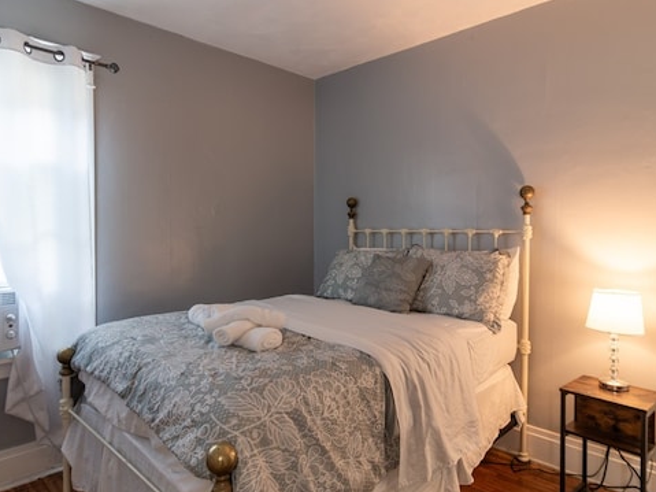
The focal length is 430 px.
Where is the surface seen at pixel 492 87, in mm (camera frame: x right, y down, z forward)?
(1037, -1005, 2788)

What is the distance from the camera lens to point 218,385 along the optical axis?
137 cm

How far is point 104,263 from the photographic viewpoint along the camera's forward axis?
2.60 metres

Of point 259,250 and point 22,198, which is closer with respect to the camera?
point 22,198

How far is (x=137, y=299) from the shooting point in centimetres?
275

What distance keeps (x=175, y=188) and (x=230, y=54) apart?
44.4 inches

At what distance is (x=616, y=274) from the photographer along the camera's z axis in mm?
2334

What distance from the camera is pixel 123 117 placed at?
8.76 feet

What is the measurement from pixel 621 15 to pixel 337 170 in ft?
6.84

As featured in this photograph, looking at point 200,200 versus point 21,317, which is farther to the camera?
point 200,200

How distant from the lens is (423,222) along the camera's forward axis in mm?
3147

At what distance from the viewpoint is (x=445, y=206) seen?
3018mm

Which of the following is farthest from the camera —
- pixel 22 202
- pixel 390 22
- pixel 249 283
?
pixel 249 283

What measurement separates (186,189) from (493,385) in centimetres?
229

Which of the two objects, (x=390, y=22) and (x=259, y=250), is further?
(x=259, y=250)

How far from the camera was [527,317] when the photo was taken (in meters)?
2.63

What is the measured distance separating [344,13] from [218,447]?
98.5 inches

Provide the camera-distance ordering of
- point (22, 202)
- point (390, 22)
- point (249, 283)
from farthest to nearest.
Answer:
1. point (249, 283)
2. point (390, 22)
3. point (22, 202)

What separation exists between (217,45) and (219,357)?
7.97 feet

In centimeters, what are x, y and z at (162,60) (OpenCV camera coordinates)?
(-110, -123, 285)

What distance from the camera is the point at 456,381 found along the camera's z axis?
1981mm

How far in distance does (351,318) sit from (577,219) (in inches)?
54.3

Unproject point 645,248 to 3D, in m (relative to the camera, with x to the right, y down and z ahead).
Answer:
(1.60, 0.01, 2.25)
